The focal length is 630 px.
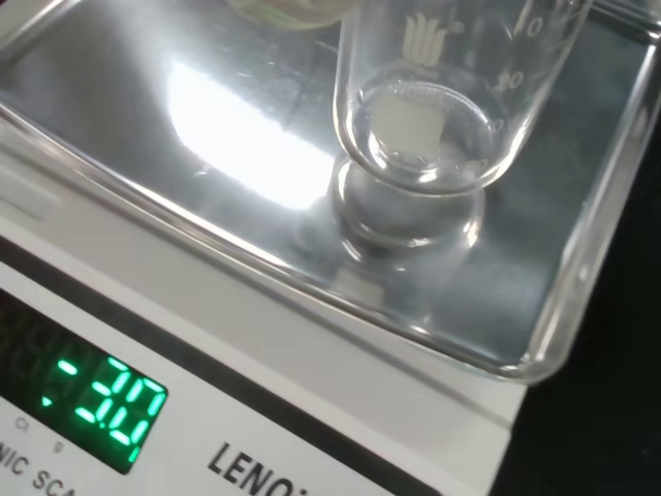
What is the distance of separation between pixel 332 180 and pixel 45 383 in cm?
9.6

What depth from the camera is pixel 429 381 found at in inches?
6.50

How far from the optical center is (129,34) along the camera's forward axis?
19.5cm

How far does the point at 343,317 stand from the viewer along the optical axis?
172 mm

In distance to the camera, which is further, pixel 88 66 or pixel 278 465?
pixel 88 66

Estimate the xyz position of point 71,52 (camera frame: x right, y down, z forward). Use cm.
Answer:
(-7.8, -5.9, 19.0)

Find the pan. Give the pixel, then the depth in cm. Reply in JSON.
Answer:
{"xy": [155, 94], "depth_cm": 18.5}

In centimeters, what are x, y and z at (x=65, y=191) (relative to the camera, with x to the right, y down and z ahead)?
(-7.8, -1.7, 18.6)

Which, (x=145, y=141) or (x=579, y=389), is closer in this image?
(x=145, y=141)

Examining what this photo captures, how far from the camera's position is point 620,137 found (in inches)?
7.45

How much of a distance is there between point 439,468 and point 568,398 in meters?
0.093

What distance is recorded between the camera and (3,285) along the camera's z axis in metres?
0.179

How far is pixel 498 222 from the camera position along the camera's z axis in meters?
0.173

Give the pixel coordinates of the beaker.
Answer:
[434, 94]

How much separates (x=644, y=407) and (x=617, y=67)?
0.391 feet

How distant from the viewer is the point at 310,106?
0.615 feet

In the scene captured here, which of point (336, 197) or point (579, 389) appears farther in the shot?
point (579, 389)

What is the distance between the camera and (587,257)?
16.5 cm
